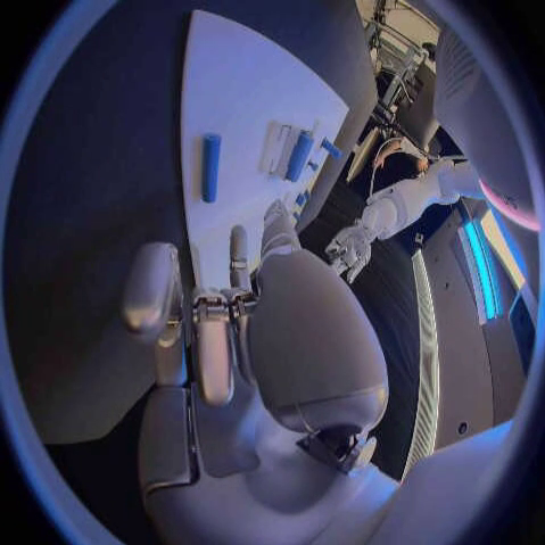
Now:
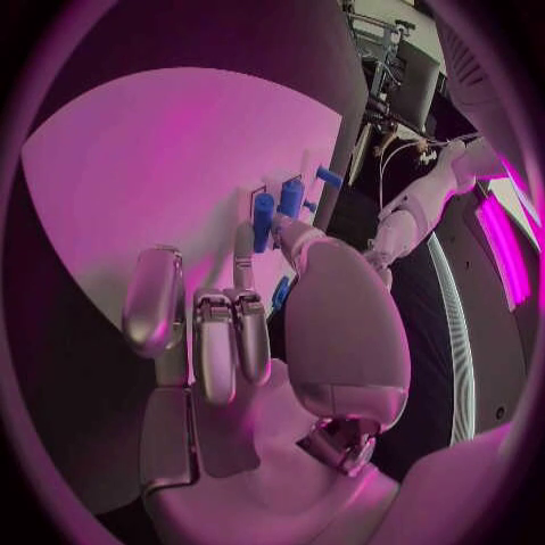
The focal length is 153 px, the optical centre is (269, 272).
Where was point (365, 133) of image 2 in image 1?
[370, 137]
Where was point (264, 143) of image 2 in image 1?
[293, 100]
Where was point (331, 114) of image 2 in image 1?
[340, 102]
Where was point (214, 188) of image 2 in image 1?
[262, 111]
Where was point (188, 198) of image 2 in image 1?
[248, 107]
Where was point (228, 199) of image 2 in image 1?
[266, 124]
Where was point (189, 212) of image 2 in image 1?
[246, 116]
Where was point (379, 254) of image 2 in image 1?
[362, 230]
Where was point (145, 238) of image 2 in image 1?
[220, 114]
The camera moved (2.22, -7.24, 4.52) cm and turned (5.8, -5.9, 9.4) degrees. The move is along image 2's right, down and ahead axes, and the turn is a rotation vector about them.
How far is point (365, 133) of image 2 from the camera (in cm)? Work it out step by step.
In image 1: (370, 137)
Lens distortion: too large to triangulate
Depth ~ 113.1 cm
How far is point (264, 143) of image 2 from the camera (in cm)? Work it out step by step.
In image 1: (293, 100)
Lens distortion: too large to triangulate
Depth ~ 11.0 cm
